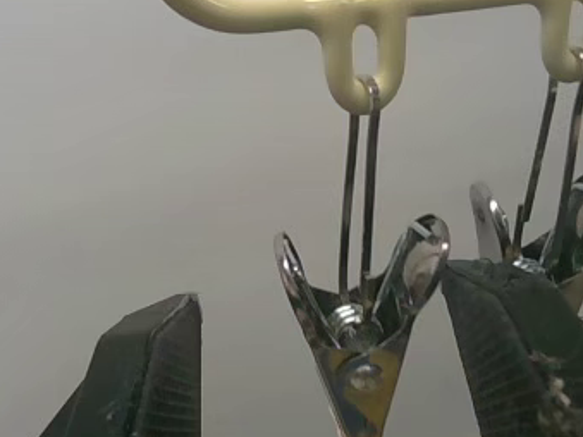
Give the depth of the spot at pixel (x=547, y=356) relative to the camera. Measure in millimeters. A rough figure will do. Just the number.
72
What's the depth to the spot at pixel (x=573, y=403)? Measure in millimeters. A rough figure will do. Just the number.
67
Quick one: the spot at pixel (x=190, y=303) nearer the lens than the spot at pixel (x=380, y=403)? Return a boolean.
true
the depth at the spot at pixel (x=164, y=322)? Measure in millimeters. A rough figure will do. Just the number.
87
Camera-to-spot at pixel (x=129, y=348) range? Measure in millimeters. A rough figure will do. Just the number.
81
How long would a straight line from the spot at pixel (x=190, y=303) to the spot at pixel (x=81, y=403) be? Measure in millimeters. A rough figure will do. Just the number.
30
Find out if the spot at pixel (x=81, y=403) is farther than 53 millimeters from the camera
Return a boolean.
true
